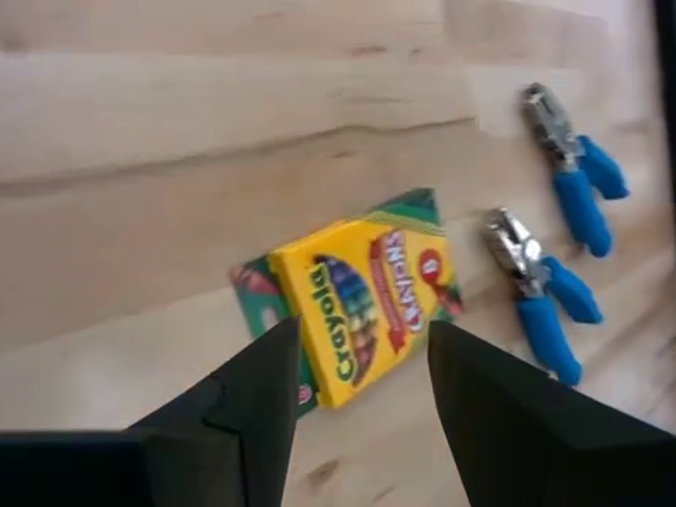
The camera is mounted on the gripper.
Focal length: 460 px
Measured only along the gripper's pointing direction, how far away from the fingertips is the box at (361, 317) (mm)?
Close to 83 millimeters.
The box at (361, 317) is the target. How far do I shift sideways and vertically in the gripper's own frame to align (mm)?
Shift 6 millimeters right and 37 millimeters down.
